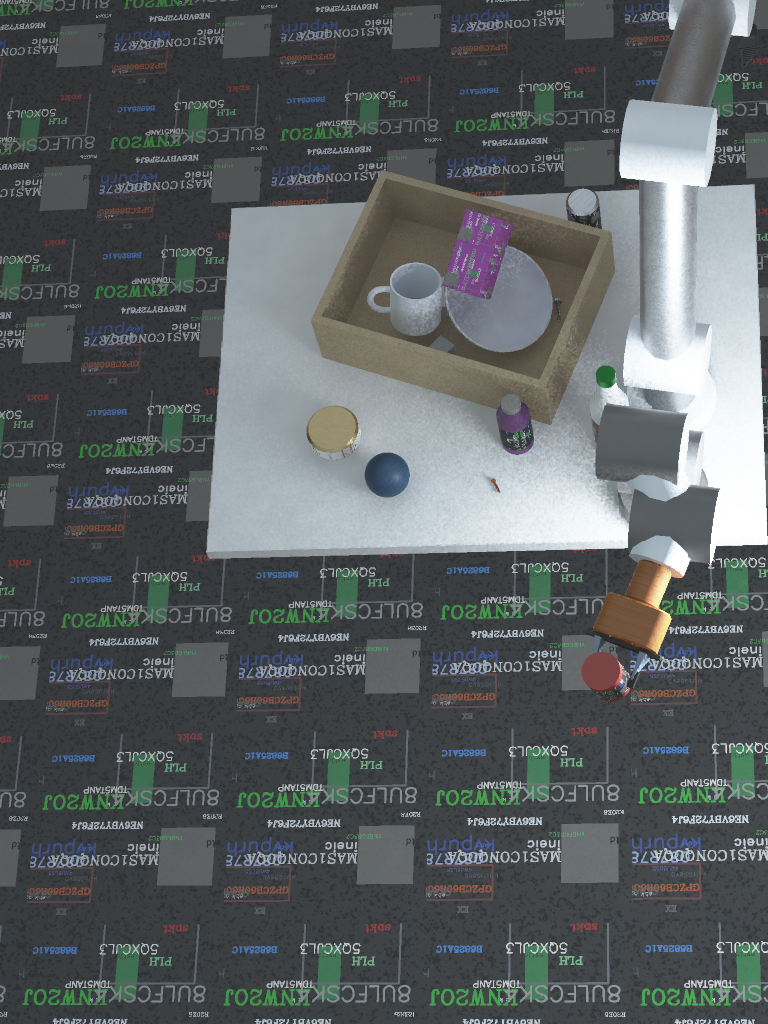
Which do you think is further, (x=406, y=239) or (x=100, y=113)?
(x=100, y=113)

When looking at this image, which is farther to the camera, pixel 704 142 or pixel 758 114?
pixel 758 114

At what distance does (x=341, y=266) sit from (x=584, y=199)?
0.404m

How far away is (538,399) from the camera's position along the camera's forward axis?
3.834 m

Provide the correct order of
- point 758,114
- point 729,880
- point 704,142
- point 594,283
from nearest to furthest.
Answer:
point 704,142 → point 594,283 → point 729,880 → point 758,114

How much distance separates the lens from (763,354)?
4.905 meters

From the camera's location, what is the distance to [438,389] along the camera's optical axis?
394.5cm

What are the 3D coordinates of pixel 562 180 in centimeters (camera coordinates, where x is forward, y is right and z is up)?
(515.2, 37.6, 69.8)

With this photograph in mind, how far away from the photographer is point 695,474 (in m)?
3.654

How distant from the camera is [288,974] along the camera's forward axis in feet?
14.693

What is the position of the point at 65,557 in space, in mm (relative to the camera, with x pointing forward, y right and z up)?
(4921, -640, -91)

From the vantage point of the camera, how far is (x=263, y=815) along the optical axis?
4.621 m

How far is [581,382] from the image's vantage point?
392.5cm

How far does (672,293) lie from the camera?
3.592m

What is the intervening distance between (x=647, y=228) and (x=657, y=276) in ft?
0.299

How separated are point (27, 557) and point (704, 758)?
1417mm

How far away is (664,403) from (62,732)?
1.538 metres
